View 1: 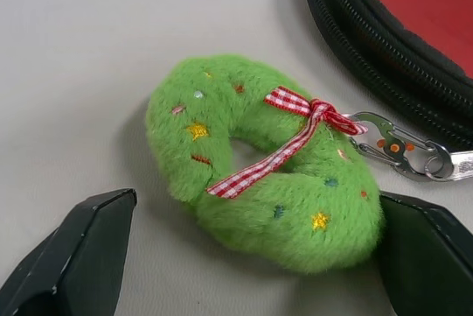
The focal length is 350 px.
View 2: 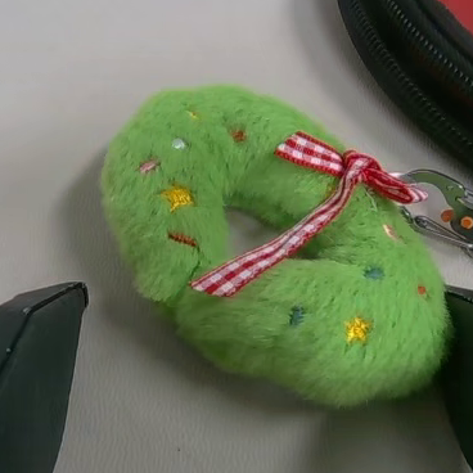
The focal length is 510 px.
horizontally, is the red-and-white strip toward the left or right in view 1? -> right
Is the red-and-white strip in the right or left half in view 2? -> right
